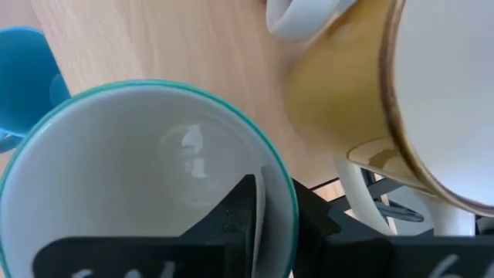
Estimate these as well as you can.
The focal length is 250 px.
- Is it untrue that the handle at column 297, row 18 is not right of the blue mug at column 33, row 88?
= yes
- If a person described the blue mug at column 33, row 88 as being to the left of the handle at column 297, row 18 here, did they make an error?
= no
- Suppose a radar at the camera lens pinged once. Would the echo off the handle at column 297, row 18 arrive after the echo off the blue mug at column 33, row 88?
= no
- Suppose the blue mug at column 33, row 88 and the handle at column 297, row 18 traded spots. Would the blue mug at column 33, row 88 then be farther from the camera than the handle at column 297, row 18?
= no
